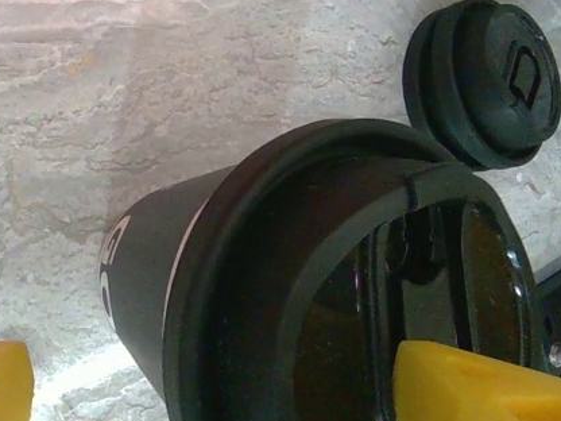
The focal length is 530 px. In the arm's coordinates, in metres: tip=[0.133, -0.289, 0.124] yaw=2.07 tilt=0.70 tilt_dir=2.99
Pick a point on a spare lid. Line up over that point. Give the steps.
Spare lid: at (482, 80)
Going straight down, the gripper lands at: (211, 370)
Error right in the image ≈ 0.172 m
Error up in the image ≈ 0.091 m
Image right, in the arm's axes = (cos(yaw), sin(yaw)) = (cos(2.07), sin(2.07)) = (-0.479, 0.878)
Image up, in the arm's axes = (-sin(yaw), cos(yaw)) = (-0.878, -0.479)
Move = error right * image right + error up * image up = 0.172 * (-0.479, 0.878) + 0.091 * (-0.878, -0.479) = (-0.162, 0.107) m
Target = tip + move = (0.133, -0.289) + (-0.162, 0.107) = (-0.029, -0.182) m
Distance to move = sqrt((-0.162)^2 + 0.107^2) = 0.194 m
Lined up before the move (within 0.02 m)? 0.194 >= 0.02, so no
